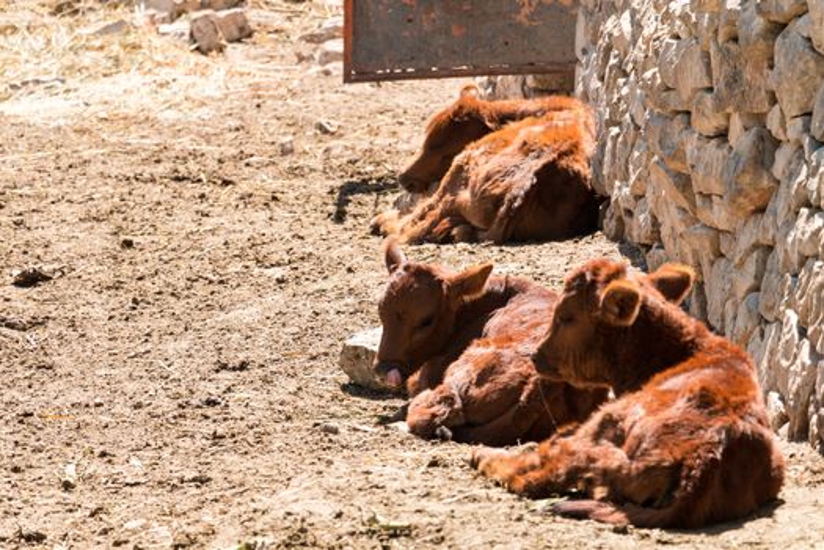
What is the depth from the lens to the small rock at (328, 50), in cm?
1832.8
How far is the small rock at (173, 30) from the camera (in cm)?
1942.2
